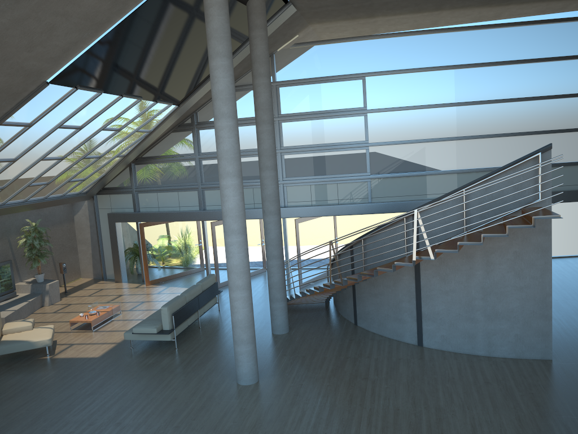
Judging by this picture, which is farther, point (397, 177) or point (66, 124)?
point (397, 177)

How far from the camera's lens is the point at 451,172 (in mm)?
13502

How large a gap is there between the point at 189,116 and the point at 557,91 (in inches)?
398

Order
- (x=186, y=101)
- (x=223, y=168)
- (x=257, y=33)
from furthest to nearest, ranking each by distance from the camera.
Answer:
(x=186, y=101), (x=257, y=33), (x=223, y=168)

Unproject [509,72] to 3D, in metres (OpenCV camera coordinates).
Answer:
(5.81, -3.79, 13.16)

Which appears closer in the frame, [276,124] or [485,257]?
[485,257]

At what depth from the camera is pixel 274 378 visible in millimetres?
8542

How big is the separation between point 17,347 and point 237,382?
483 cm

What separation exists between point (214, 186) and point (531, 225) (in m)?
9.54

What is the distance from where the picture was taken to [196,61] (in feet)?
36.5

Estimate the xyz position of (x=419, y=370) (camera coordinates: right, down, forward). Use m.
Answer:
(2.19, 2.59, 8.44)

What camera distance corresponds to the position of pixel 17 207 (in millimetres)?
13126

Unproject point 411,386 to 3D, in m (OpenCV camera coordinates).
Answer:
(1.94, 2.68, 7.90)

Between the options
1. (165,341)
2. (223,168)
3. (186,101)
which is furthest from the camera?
(186,101)

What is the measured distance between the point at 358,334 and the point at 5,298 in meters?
9.67

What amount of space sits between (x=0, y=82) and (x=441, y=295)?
26.5 feet

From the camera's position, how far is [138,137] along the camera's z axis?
13788 mm

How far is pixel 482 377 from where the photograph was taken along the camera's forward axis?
8.03m

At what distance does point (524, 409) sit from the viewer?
23.0 ft

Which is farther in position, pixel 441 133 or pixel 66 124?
pixel 441 133

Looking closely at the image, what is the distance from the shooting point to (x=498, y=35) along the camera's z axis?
515 inches

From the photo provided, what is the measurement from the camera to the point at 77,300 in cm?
1443

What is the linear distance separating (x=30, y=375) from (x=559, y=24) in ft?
48.2
